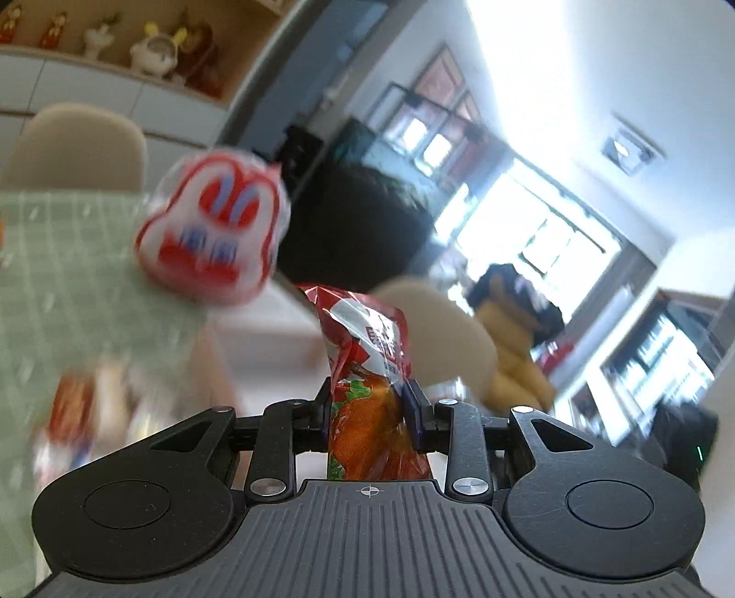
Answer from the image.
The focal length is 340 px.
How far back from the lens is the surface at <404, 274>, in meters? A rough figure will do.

Approximately 2.08 m

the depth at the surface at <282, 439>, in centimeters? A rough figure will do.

Approximately 8 cm

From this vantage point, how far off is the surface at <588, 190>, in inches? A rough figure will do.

Approximately 130 in

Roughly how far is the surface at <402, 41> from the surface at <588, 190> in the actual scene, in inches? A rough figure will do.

Approximately 110 in

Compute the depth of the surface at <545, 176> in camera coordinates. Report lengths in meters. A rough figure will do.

Approximately 3.64 m

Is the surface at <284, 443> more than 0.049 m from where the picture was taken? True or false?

True

